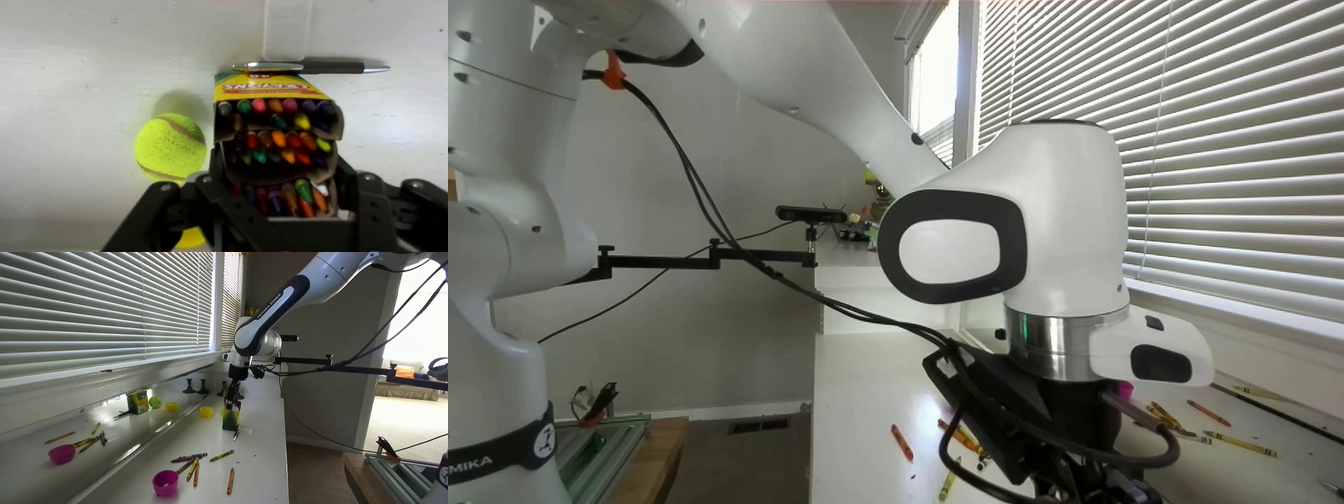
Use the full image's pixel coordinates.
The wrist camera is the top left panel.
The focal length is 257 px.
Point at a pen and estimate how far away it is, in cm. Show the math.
Pixel: (332, 68)
Edge pixels: (233, 68), (389, 66)
Apparent size = sqrt((389 - 233)^2 + (68 - 66)^2) = 156 px
Actual size: about 13.5 cm
Distance = focal length * actual size / apparent size = 257 * 13.5 / 156 = 22.2 cm
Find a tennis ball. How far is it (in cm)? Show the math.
Pixel: (170, 149)
Edge pixels: (143, 171), (197, 125)
Apparent size = sqrt((197 - 143)^2 + (171 - 125)^2) = 71 px
Actual size: about 5.9 cm
Distance = focal length * actual size / apparent size = 257 * 5.9 / 71 = 21.4 cm
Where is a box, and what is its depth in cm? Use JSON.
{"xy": [269, 85], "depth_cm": 18.2}
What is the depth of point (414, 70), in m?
0.224
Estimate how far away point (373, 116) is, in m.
0.246
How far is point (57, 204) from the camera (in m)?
0.302
